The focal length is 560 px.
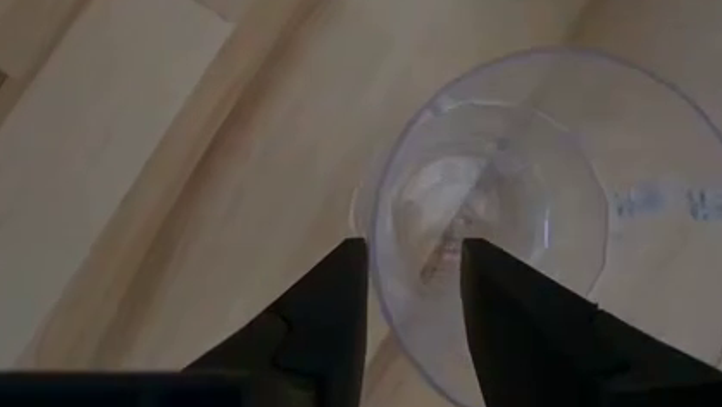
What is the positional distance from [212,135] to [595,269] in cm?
13.6

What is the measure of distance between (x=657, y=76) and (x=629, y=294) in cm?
7.7

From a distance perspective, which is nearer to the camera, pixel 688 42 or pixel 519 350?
pixel 519 350

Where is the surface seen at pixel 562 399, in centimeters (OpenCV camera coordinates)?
(2.3, 2.2, 6.4)

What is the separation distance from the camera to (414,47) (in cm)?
18.3

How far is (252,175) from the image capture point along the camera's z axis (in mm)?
180

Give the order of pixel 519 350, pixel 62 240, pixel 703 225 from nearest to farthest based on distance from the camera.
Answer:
pixel 519 350 → pixel 62 240 → pixel 703 225

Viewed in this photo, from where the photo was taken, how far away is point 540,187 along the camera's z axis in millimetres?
186

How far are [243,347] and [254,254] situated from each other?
0.385 feet

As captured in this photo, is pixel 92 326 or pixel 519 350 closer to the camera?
pixel 519 350

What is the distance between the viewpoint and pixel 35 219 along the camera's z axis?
174 millimetres

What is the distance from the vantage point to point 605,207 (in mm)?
190

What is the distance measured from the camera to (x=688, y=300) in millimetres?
196

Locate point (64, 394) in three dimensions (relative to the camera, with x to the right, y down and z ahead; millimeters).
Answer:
(-18, 12, 35)

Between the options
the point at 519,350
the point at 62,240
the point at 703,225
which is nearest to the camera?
the point at 519,350

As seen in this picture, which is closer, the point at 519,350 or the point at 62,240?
the point at 519,350

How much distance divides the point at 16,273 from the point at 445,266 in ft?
0.442

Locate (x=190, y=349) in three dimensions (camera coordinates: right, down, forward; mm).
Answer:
(-54, 46, 180)

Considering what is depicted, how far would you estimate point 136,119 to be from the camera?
0.576 ft

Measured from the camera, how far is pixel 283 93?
180 millimetres

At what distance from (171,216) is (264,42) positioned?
0.207 ft

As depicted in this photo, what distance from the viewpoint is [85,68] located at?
0.173 meters

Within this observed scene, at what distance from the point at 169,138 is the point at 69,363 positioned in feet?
0.250
